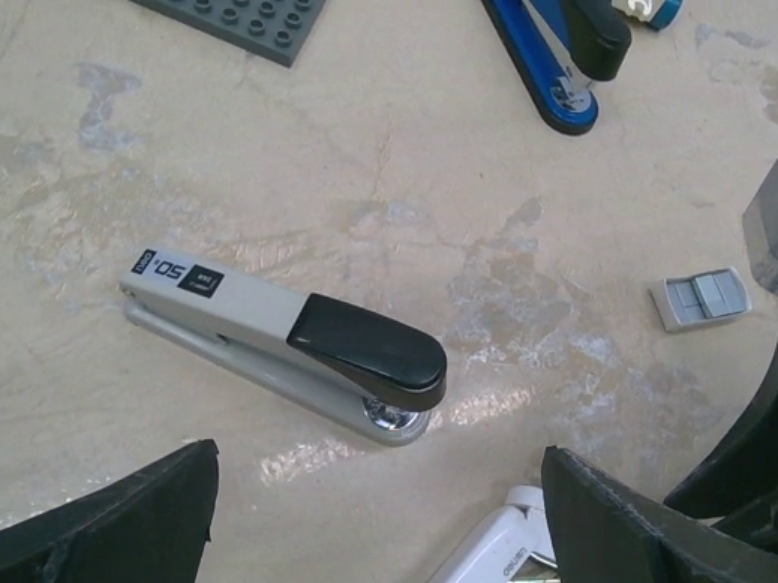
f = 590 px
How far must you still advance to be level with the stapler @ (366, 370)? about 6.9 centimeters
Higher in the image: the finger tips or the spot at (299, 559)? the finger tips
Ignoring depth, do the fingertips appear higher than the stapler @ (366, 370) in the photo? no
